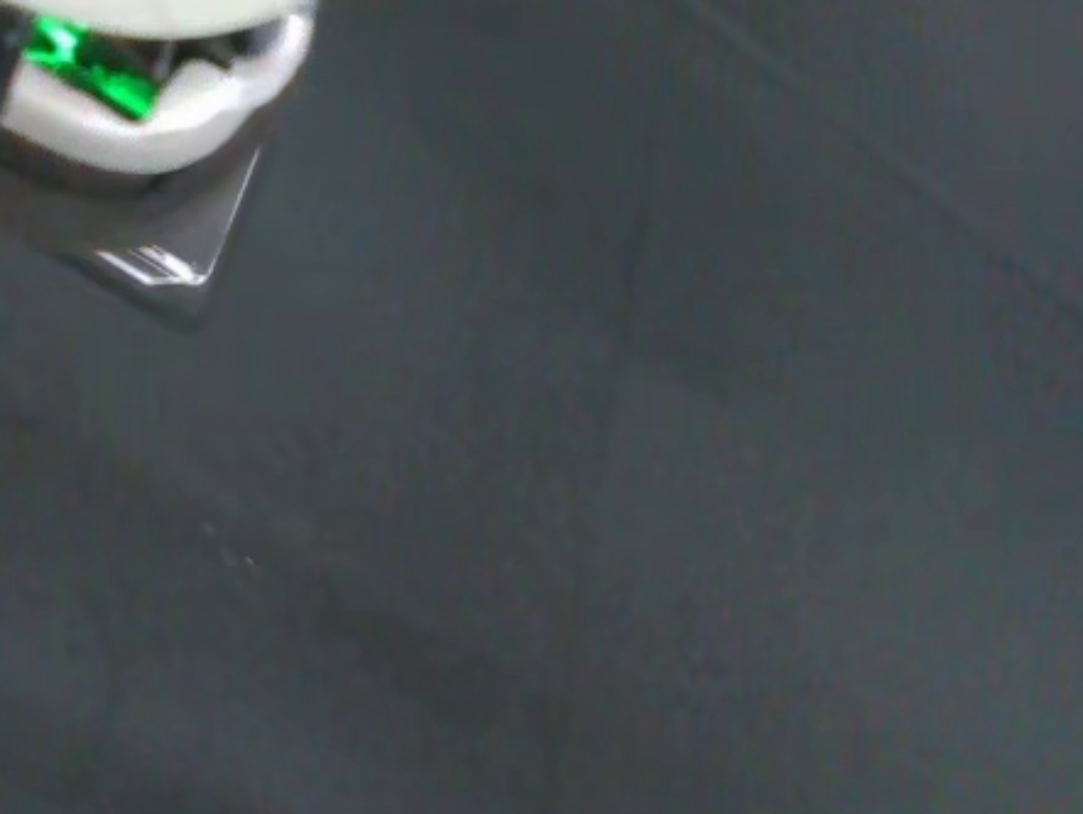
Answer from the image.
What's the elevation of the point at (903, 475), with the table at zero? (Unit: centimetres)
0.0 cm
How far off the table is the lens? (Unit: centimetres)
29.5 cm
